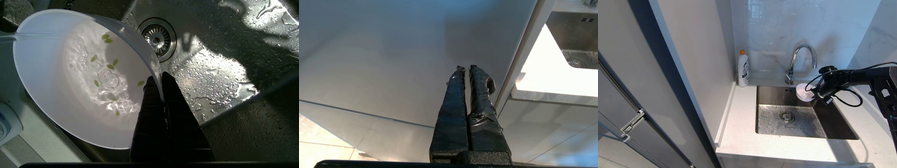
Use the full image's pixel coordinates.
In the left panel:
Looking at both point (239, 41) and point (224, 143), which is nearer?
point (239, 41)

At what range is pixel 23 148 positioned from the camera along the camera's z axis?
426mm

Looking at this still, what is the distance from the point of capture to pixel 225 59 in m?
0.343

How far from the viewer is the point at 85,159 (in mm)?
365

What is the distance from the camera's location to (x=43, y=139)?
0.382m

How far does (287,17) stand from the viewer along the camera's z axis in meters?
0.273

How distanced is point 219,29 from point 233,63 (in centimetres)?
8.1

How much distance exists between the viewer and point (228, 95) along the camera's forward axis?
373mm

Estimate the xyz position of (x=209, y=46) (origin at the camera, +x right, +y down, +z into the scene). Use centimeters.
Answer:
(13.7, -8.9, 34.5)

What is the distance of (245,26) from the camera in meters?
0.304

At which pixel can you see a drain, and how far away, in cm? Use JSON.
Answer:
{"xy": [157, 38], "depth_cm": 38.3}

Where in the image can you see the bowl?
[70,79]

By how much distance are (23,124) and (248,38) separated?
0.572 m

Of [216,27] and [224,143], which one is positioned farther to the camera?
[224,143]

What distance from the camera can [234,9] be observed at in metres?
0.299

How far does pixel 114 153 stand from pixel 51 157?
0.551 feet

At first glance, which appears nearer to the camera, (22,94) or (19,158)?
(22,94)

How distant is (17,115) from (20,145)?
10.6 centimetres

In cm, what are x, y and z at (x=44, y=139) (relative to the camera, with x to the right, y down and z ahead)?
(-26.5, 13.4, 37.9)
